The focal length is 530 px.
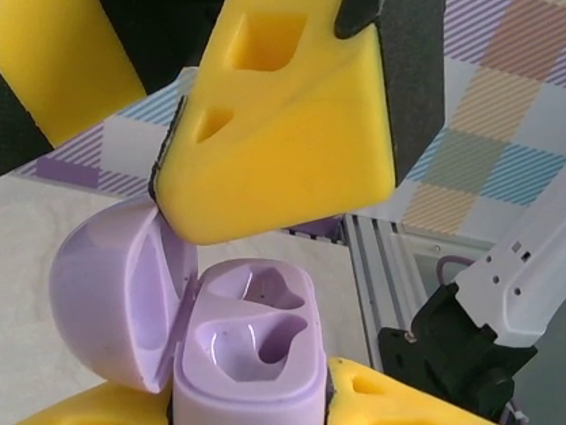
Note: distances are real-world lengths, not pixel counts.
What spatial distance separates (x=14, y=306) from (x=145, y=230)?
19.45 inches

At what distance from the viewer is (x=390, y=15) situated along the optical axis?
2.98 inches

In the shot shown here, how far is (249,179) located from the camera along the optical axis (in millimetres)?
80

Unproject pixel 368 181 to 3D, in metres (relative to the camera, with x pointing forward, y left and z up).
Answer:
(0.089, -0.014, 0.005)

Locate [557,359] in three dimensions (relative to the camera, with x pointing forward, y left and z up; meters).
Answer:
(0.657, -0.324, -0.173)

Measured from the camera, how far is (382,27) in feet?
0.243

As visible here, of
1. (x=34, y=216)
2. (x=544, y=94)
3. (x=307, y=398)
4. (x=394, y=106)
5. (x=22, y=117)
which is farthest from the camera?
(x=544, y=94)

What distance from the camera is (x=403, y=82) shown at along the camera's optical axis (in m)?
0.087

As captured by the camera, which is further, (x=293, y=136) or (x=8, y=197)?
(x=8, y=197)

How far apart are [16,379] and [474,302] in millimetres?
382

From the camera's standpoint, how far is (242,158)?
0.077 meters

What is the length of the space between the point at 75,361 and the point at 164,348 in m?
0.447

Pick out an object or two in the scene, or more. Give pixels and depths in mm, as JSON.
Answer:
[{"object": "lilac plastic charging case", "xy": [243, 409], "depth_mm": 61}]

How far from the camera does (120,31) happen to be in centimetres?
13.8

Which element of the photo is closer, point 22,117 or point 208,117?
point 208,117

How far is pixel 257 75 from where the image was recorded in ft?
0.252

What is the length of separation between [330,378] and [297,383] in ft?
0.054

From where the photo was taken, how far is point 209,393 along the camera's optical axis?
0.062 m
